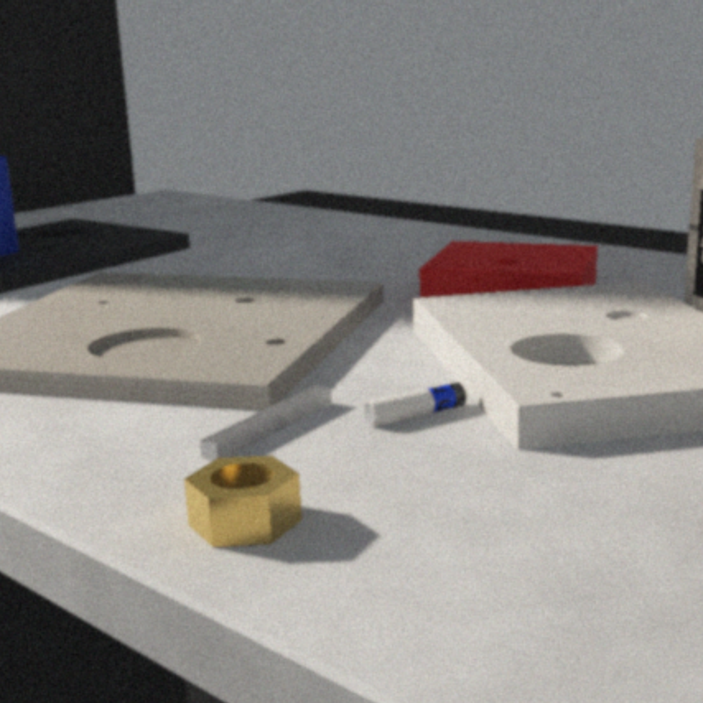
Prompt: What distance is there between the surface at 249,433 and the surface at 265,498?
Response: 8.6 cm

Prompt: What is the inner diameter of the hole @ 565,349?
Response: 4.8 cm

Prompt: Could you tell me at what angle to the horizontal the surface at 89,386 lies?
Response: 90°

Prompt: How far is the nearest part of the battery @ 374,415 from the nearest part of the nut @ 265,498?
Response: 7.3 cm

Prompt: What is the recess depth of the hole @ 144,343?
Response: 0.5 cm

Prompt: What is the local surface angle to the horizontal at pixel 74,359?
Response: 0°

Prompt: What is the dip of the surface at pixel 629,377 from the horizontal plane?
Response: 0°

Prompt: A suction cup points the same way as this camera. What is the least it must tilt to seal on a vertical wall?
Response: 17°

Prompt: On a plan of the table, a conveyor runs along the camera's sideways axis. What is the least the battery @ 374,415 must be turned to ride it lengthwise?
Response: 29°

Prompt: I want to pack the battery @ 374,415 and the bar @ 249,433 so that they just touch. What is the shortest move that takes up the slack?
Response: 2.4 cm

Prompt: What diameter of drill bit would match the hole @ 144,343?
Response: 5.4 cm

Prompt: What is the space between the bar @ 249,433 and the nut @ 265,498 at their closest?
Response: 3.7 cm

